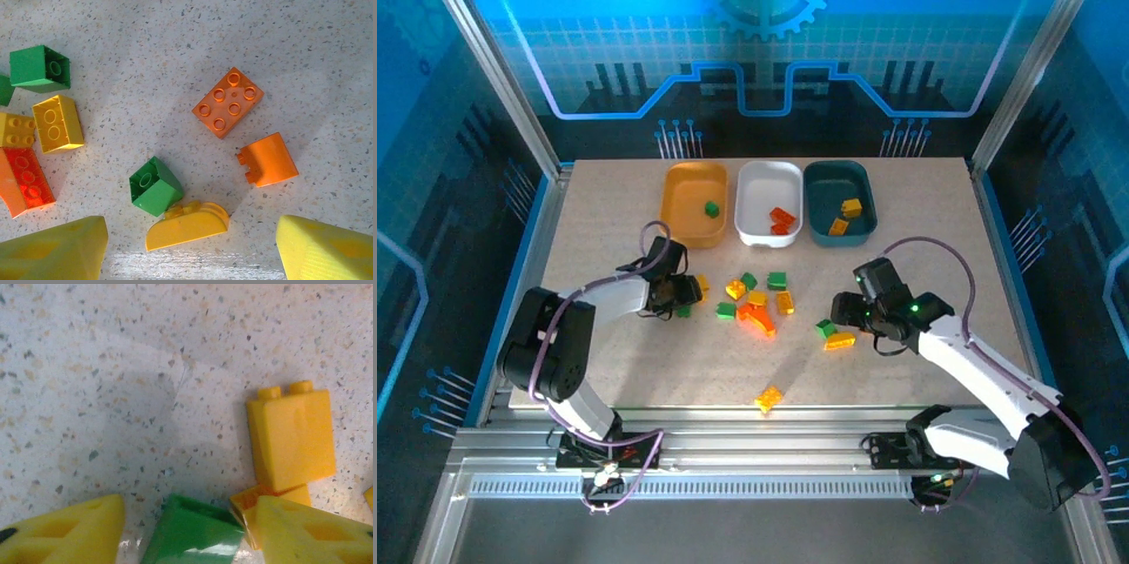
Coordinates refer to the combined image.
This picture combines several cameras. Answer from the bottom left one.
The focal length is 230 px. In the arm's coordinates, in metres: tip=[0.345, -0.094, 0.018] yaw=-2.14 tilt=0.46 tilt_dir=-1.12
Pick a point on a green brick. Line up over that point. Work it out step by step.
Green brick: at (195, 531)
Going straight down, the gripper lands at: (189, 507)
Error right in the picture ≈ 0.000 m
Error up in the picture ≈ -0.006 m
Picture right, in the arm's axes = (cos(yaw), sin(yaw)) = (cos(-2.14), sin(-2.14)) = (-0.539, -0.842)
Picture up, in the arm's axes = (-sin(yaw), cos(yaw)) = (0.842, -0.539)
Move = error right · picture right + error up · picture up = 0.000 · (-0.539, -0.842) + (-0.006) · (0.842, -0.539) = (-0.005, 0.003) m
Goal = tip + move = (0.345, -0.094) + (-0.005, 0.003) = (0.340, -0.091) m
Distance to move = √((-0.005)² + 0.003²) = 0.006 m
Already lined up (within 0.02 m)? 0.006 < 0.02, so yes
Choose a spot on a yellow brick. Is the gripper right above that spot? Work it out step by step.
Yellow brick: at (291, 435)
Going straight down, the gripper lands at: (189, 507)
Error right in the picture ≈ 0.040 m
Error up in the picture ≈ 0.029 m
Picture right, in the arm's axes = (cos(yaw), sin(yaw)) = (cos(-2.14), sin(-2.14)) = (-0.539, -0.842)
Picture up, in the arm's axes = (-sin(yaw), cos(yaw)) = (0.842, -0.539)
Move = error right · picture right + error up · picture up = 0.040 · (-0.539, -0.842) + 0.029 · (0.842, -0.539) = (0.003, -0.049) m
Goal = tip + move = (0.345, -0.094) + (0.003, -0.049) = (0.348, -0.143) m
Distance to move = √(0.003² + (-0.049)²) = 0.049 m
Lined up (within 0.02 m)? 0.049 ≥ 0.02, so no
